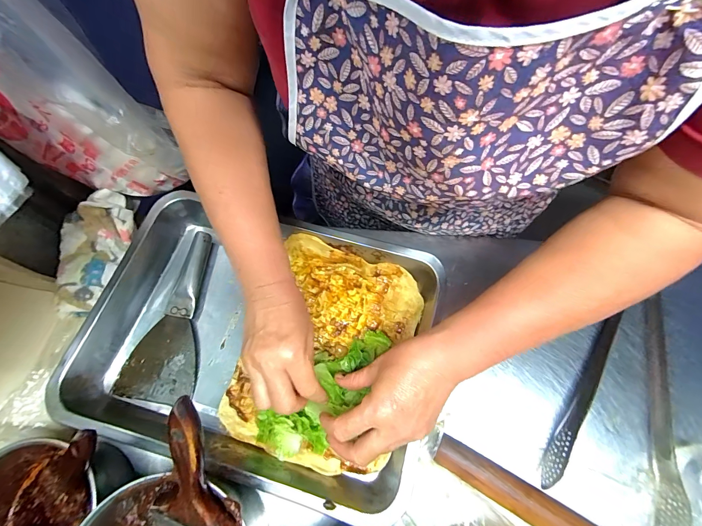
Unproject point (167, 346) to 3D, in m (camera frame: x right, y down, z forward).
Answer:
(-0.233, 0.106, 0.404)

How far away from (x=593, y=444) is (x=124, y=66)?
708mm

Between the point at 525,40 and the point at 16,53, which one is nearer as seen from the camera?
the point at 525,40

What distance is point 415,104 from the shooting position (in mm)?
181

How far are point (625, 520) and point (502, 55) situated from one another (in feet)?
1.552

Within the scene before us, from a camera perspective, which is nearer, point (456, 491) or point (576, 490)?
point (456, 491)

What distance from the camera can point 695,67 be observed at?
0.478ft

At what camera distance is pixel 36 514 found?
0.337 m

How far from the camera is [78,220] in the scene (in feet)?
1.314

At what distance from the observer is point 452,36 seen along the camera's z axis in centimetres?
14.0

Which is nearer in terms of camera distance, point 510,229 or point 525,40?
point 525,40

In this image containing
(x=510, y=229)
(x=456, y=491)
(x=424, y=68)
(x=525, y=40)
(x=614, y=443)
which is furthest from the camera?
(x=510, y=229)

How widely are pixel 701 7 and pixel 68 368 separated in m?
0.558

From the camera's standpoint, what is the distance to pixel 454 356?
27.9cm

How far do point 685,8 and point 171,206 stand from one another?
485 millimetres

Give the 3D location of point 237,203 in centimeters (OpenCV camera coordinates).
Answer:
(-11.2, -5.9, 31.6)

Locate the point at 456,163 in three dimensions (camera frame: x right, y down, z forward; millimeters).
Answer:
(70, -66, 211)

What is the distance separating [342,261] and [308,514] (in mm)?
292

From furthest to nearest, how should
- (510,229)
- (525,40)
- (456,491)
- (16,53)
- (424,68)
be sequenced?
(510,229), (456,491), (16,53), (424,68), (525,40)

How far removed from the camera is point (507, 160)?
214 mm

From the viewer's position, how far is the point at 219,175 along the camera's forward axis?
0.305 m

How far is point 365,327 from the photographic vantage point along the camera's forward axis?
40.9cm

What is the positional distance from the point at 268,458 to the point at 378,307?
21.3cm
